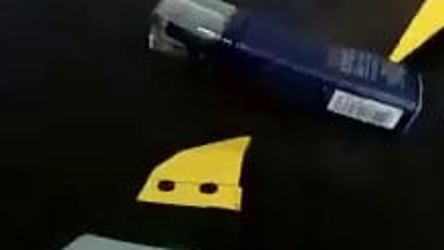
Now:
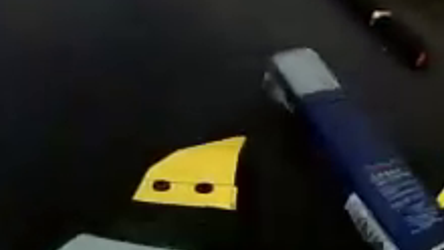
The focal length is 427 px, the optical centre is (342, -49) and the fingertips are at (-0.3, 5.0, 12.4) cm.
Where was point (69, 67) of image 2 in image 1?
out of view
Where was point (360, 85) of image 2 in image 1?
[266, 9]
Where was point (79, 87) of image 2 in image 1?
out of view
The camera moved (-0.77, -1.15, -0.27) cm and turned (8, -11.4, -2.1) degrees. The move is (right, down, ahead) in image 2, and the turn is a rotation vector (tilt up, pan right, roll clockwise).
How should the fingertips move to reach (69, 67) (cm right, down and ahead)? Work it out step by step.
In image 1: out of view, so can't triangulate
Estimated depth ≈ 17.0 cm
Right of the camera ≈ -13.2 cm
Down from the camera ≈ 5.6 cm
From the fingertips = (right, down, depth) - fingertips = (-13.2, 5.6, 17.0) - (-0.3, 5.0, 12.4) = (-12.9, 0.6, 4.6) cm
Between the fingers? no
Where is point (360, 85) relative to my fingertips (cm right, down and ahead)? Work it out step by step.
In image 1: (266, 9)
Lens distortion: too large to triangulate
Estimated depth ≈ 23.9 cm
Right of the camera ≈ 1.0 cm
Down from the camera ≈ 7.8 cm
From the fingertips = (right, down, depth) - fingertips = (1.0, 7.8, 23.9) - (-0.3, 5.0, 12.4) = (1.3, 2.8, 11.5) cm
Between the fingers? no
